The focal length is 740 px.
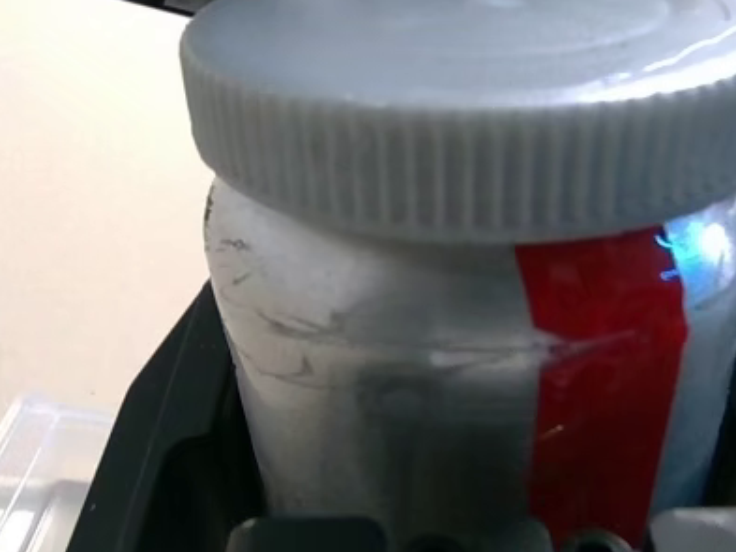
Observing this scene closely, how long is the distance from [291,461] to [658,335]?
4.0 cm

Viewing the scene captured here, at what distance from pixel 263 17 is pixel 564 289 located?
0.139 feet

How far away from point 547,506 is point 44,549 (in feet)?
0.664

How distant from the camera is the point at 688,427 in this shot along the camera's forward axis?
0.239 ft

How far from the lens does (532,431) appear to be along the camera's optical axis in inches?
2.69

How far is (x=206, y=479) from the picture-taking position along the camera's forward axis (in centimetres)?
8.6

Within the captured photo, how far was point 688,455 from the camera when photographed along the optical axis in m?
0.076

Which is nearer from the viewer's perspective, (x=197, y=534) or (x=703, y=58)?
(x=703, y=58)

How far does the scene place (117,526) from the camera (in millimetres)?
74

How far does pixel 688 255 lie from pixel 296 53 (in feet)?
0.130

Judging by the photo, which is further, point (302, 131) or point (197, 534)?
point (197, 534)

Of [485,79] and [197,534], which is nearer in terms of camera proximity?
[485,79]

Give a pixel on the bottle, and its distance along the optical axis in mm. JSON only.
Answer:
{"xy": [452, 390], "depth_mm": 67}

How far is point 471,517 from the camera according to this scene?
2.94 inches

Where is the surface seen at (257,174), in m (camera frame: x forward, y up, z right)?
(0.065, 0.009, -0.010)

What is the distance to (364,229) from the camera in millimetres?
61

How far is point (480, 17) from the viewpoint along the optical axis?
75 mm

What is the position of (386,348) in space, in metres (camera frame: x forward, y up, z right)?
(0.066, -0.006, 0.002)
